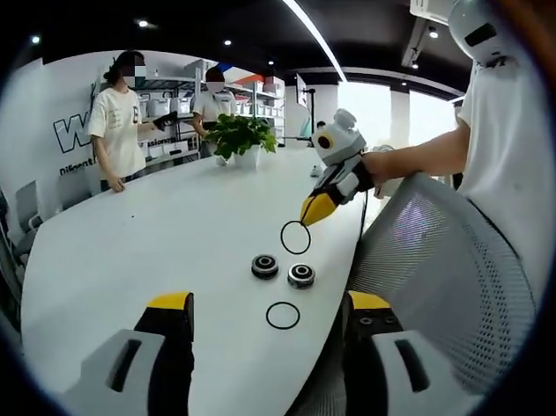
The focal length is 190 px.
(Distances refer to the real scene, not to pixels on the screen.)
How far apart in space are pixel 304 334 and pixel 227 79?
4522mm

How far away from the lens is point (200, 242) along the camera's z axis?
0.357 meters

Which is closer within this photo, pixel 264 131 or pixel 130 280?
pixel 130 280

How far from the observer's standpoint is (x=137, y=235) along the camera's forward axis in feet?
1.190

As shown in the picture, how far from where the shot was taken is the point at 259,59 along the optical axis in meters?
3.529

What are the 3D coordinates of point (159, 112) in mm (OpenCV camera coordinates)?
(-1430, -1176, 1707)

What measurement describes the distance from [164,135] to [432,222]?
3235 mm

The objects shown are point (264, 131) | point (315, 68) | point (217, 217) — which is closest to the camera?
point (217, 217)

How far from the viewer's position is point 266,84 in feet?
12.958

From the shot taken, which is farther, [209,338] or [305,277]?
[305,277]

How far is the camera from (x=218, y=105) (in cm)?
151.9

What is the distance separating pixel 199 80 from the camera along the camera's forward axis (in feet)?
6.668

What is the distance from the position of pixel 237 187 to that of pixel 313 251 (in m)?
0.438

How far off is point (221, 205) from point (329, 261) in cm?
35.3

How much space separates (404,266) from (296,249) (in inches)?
7.79

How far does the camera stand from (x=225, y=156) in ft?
2.985

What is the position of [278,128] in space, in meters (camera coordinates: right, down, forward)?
(0.005, -2.117, 4.658)

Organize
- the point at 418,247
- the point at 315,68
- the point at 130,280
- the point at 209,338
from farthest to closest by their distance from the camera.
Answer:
the point at 315,68 > the point at 130,280 > the point at 418,247 > the point at 209,338

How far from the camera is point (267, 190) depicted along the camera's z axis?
653 mm

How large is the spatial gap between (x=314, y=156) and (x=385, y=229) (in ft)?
3.877

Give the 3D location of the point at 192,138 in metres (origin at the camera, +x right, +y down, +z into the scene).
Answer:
(-1.427, -1.172, 2.733)

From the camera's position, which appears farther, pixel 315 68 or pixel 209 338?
pixel 315 68

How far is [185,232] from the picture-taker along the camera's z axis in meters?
0.389
